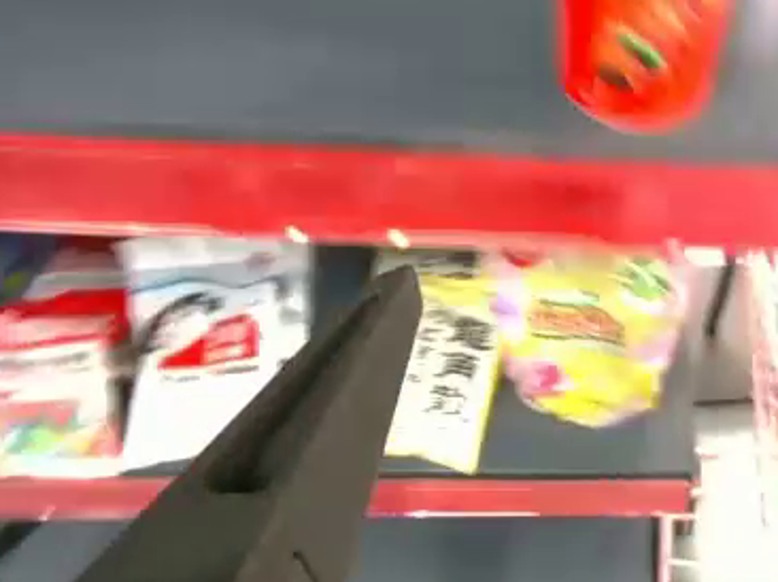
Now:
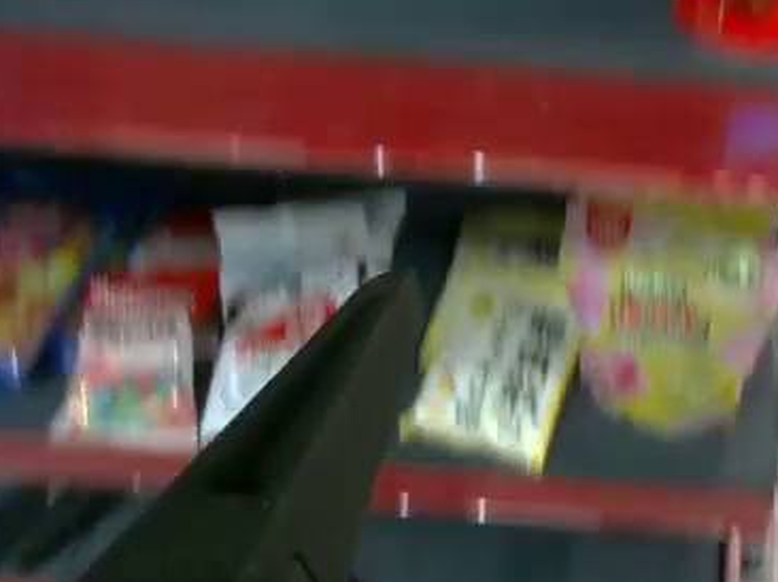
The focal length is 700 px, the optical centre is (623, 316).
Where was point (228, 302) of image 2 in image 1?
[141, 332]
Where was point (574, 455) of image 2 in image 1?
[506, 449]
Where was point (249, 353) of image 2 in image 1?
[171, 379]
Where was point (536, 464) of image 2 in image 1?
[471, 459]
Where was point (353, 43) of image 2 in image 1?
[264, 131]
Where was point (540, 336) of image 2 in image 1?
[465, 345]
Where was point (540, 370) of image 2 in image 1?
[467, 376]
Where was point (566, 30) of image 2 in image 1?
[465, 110]
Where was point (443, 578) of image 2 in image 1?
[385, 573]
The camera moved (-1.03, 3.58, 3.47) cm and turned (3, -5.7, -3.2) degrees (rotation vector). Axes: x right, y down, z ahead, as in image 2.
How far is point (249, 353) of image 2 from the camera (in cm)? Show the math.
Match in image 1: (171, 379)
Lens distortion: small
With the camera's turn undone = (171, 379) rotated by (-3, 5.7, 3.2) degrees = (258, 389)
Shift in y = 389 - 353 = 36 px
Pixels from centre = 389 - 316 = 73 px
Depth = (focal length * move down - pixels from centre * move ahead) / shift = (700 * 3.58 - 73 * 3.47) / 36 = (2506 - 253.31) / 36 = 2252.69 / 36 = 62.6 cm
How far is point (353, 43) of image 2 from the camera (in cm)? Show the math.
Match in image 1: (264, 131)
Lens distortion: small
With the camera's turn undone = (264, 131) rotated by (-3, 5.7, 3.2) degrees = (361, 160)
Shift in y = 160 - 43 = 117 px
Pixels from centre = 160 - 316 = -156 px
Depth = (focal length * move down - pixels from centre * move ahead) / shift = (700 * 3.58 - (-156) * 3.47) / 117 = (2506 - (-541.32)) / 117 = 3047.32 / 117 = 26.0 cm
